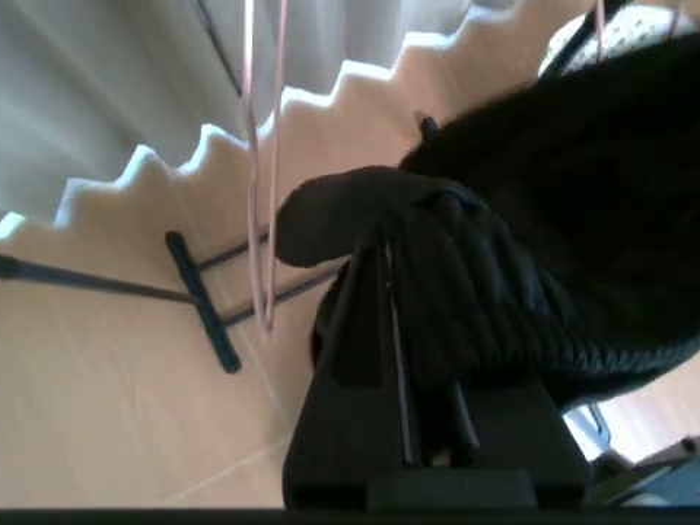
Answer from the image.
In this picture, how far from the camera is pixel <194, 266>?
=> Depth: 1.28 meters.
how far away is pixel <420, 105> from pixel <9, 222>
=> I get 1.15 meters.
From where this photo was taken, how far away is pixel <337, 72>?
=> Estimated at 1.31 meters.
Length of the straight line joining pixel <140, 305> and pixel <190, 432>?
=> About 0.35 meters, straight-line.
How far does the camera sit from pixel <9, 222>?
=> That's 1.29 meters.
